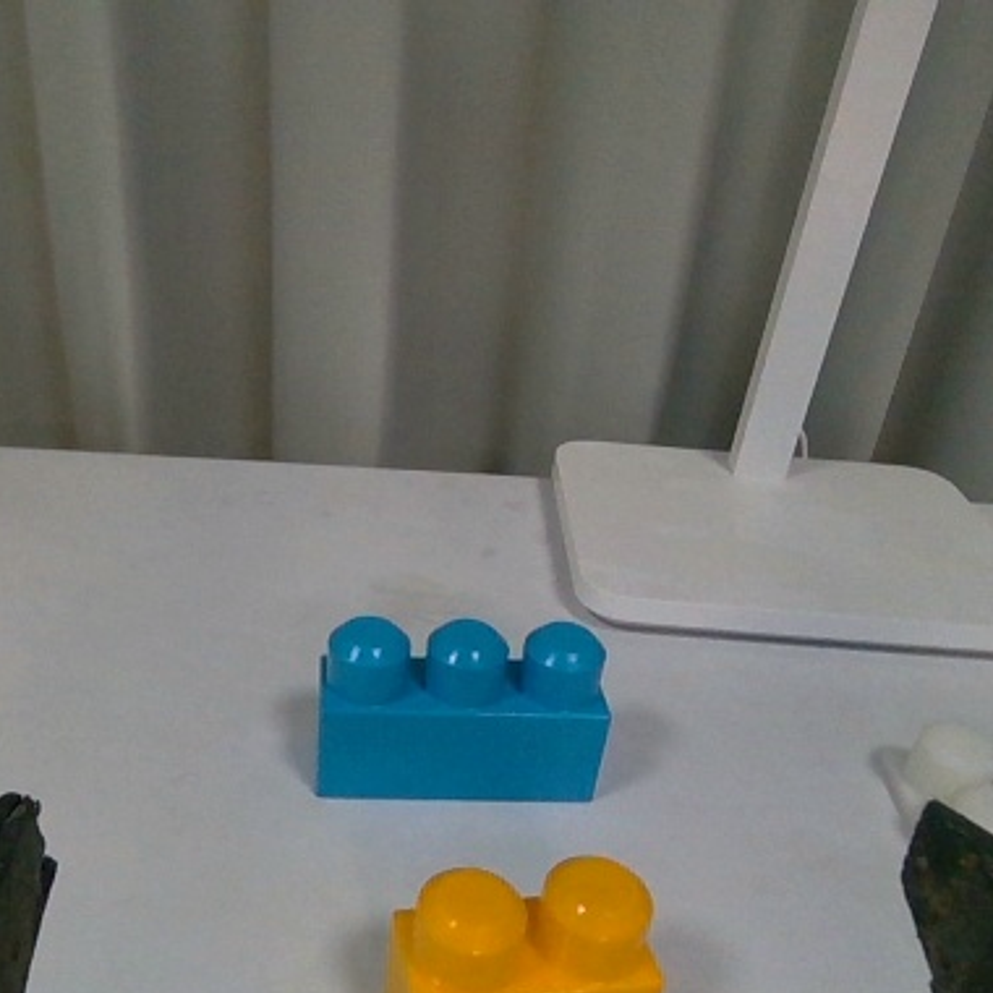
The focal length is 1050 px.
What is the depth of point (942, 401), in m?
0.631
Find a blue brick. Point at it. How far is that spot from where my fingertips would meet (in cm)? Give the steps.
Where the fingertips would meet: pixel (473, 831), depth ≈ 10.2 cm
Blue brick: pixel (461, 714), depth ≈ 33.8 cm
Forward = object depth − fingertip depth = 33.8 − 10.2 = 23.6 cm
Right of the fingertips ≈ 2.0 cm
Down from the fingertips ≈ 0.5 cm
Straight-line distance = √(forward² + right² + down²) = √(23.6² + 2.0² + 0.5²) = 23.7 cm
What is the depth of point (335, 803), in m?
0.355
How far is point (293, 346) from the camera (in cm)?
61.1
